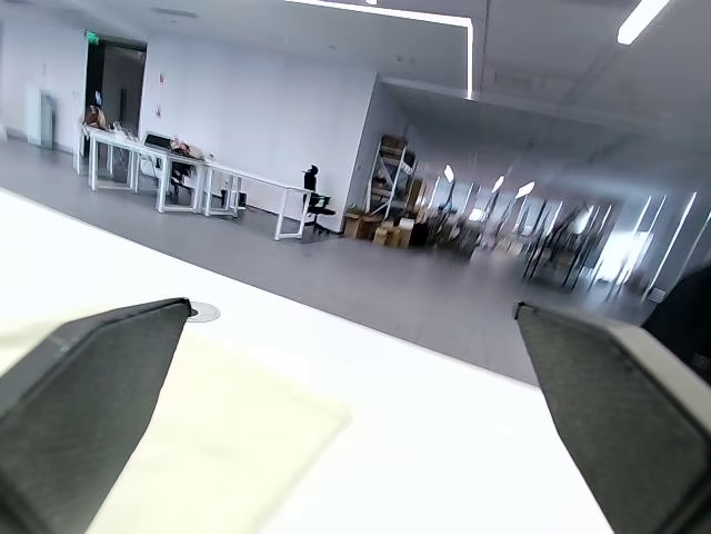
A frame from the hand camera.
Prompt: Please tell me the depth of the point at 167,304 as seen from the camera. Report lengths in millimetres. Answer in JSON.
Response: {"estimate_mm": 87}

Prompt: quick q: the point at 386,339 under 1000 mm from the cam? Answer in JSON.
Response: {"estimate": true}

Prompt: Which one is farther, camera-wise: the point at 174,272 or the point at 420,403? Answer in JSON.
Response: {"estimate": "point at 174,272"}

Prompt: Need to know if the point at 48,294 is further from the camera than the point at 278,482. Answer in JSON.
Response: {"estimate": true}

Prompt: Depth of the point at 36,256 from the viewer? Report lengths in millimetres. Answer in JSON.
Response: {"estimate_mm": 459}

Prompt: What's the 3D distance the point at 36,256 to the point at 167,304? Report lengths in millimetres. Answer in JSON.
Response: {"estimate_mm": 540}

